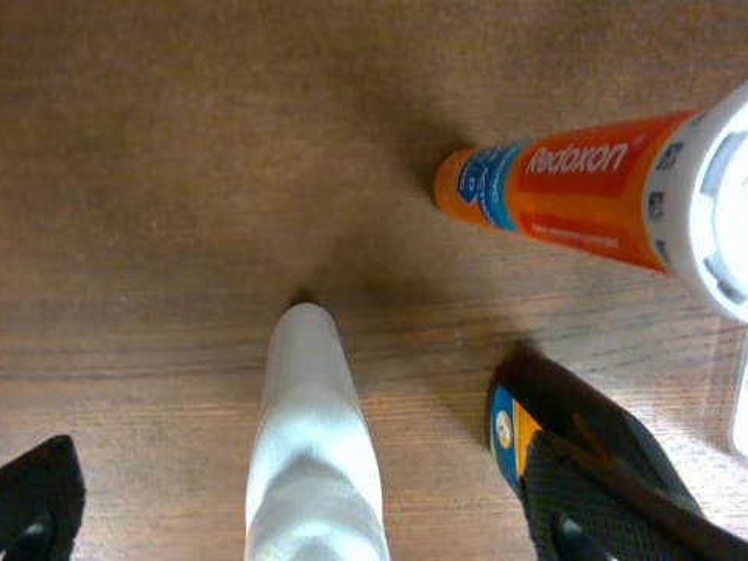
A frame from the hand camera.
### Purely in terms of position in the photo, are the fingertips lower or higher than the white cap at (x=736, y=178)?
In the photo, the fingertips appear lower than the white cap at (x=736, y=178).

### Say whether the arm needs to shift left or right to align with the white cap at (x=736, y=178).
In the photo, the white cap at (x=736, y=178) is found to the right of the gripper.

